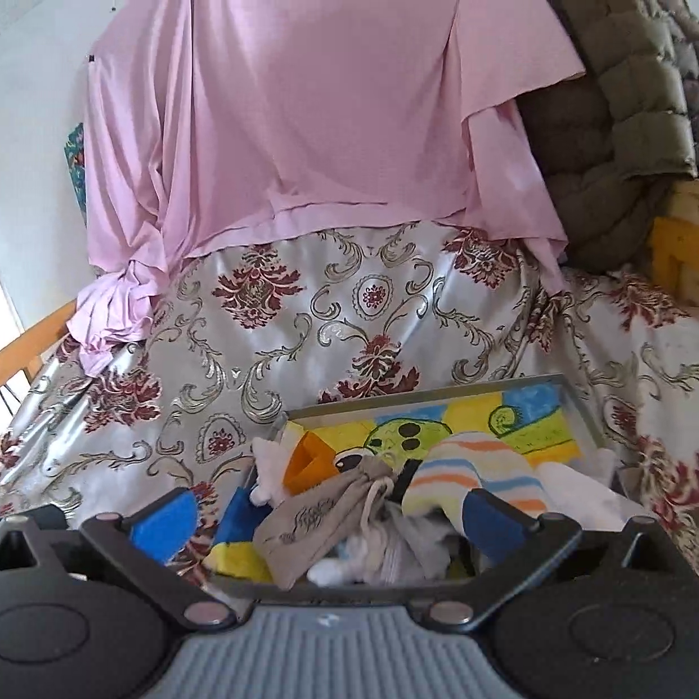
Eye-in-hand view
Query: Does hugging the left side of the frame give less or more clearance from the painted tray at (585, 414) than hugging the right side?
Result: more
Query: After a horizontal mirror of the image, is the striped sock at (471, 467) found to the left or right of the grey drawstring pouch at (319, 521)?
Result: left
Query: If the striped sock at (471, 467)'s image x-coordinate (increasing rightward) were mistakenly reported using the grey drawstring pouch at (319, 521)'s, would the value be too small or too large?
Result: too small
